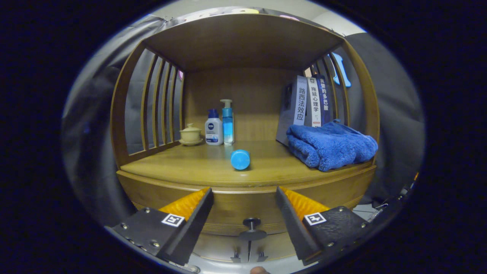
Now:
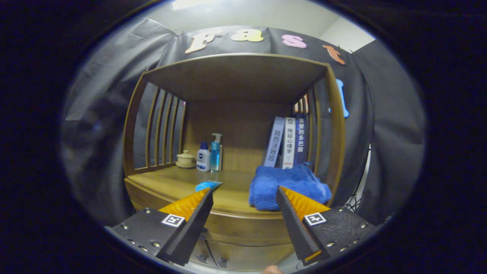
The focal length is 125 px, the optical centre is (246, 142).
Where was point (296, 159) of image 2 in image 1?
[323, 118]
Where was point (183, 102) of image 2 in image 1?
[181, 72]
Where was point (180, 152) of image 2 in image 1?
[182, 128]
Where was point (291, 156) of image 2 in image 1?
[318, 115]
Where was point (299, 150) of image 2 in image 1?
[325, 108]
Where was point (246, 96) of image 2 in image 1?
[256, 59]
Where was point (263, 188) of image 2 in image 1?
[324, 141]
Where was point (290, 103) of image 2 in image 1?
[300, 69]
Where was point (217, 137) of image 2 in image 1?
[226, 104]
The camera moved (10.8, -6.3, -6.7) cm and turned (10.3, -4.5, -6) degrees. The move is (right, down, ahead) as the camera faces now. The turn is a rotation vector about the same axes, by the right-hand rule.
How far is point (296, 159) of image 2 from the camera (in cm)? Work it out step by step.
Match in image 1: (323, 118)
Lens distortion: too large to triangulate
Depth ≈ 38.4 cm
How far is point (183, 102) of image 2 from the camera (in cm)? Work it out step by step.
Match in image 1: (181, 72)
Lens distortion: too large to triangulate
Depth ≈ 57.5 cm
